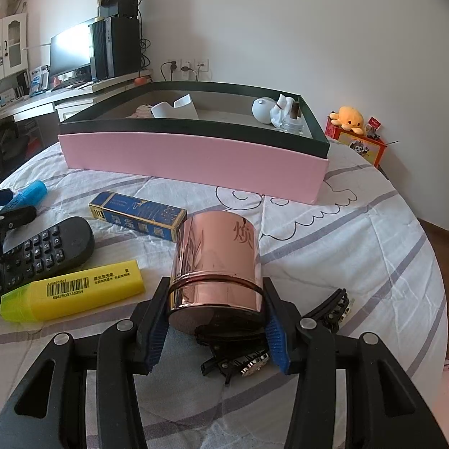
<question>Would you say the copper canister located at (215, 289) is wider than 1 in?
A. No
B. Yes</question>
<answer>B.</answer>
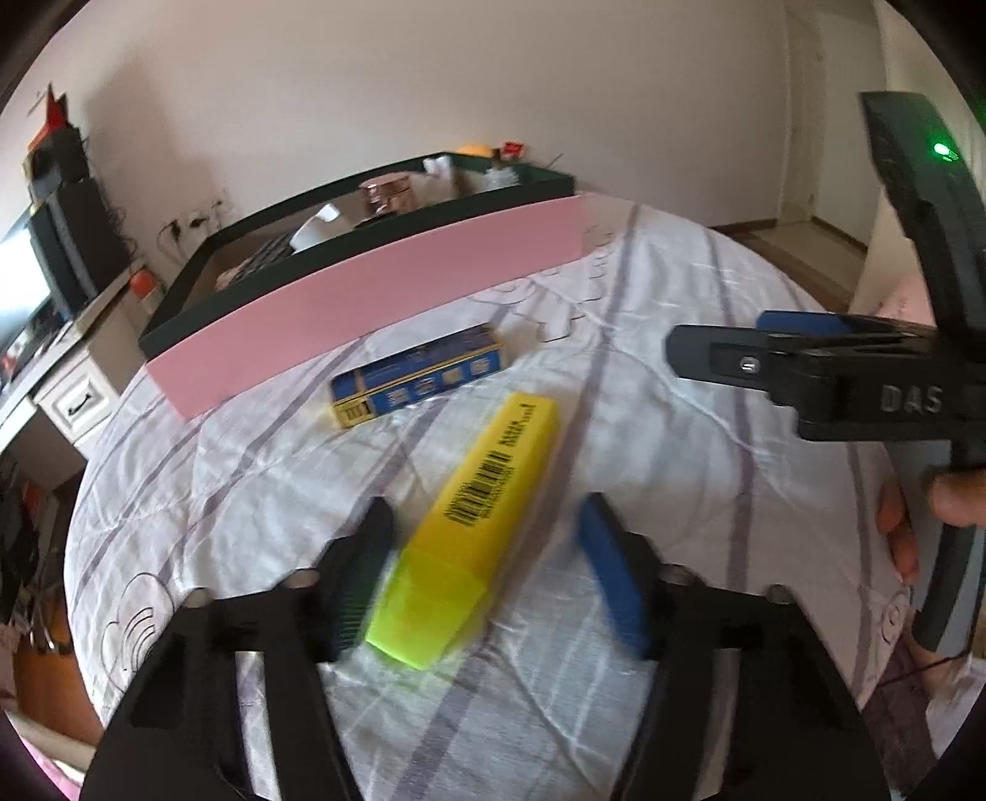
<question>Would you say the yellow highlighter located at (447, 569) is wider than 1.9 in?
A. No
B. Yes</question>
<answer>A.</answer>
